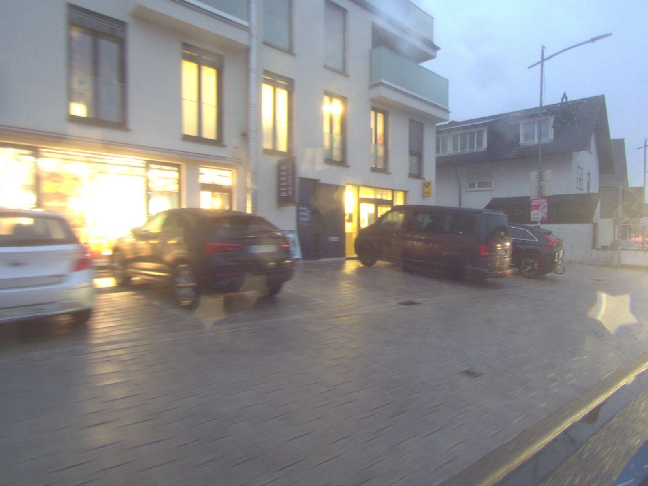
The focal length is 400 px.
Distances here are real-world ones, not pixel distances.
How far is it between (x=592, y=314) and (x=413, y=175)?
1094cm

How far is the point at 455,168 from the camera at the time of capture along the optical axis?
95.4 ft

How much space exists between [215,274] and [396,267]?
7160 millimetres

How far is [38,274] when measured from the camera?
4532 mm

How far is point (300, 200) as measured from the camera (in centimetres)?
1352

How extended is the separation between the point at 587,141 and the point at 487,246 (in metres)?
18.3

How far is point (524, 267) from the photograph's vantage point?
1286 centimetres

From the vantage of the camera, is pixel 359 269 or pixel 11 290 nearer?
pixel 11 290

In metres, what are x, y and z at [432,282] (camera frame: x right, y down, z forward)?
(2.70, 0.94, 9.90)

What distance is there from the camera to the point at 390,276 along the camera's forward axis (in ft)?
34.6

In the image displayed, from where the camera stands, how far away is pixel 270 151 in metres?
12.7

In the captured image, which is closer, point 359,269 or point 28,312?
point 28,312

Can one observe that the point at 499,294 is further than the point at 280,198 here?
No

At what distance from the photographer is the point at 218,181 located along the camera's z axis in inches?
552

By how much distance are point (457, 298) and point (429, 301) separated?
3.10 ft

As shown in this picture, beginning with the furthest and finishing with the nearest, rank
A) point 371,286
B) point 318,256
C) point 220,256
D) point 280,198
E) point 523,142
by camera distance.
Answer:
point 523,142 > point 318,256 > point 280,198 > point 371,286 > point 220,256

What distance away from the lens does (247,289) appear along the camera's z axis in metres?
6.37

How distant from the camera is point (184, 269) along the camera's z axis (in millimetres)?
6422

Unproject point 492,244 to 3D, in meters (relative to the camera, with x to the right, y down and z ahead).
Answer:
(4.25, 0.04, 9.99)

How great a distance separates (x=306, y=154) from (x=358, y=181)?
2.65 metres

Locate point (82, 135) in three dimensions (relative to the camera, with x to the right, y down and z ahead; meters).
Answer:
(-5.33, -2.29, 9.07)

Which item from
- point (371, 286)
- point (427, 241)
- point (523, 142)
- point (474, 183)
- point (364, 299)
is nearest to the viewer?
point (364, 299)

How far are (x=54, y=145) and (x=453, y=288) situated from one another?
930 cm
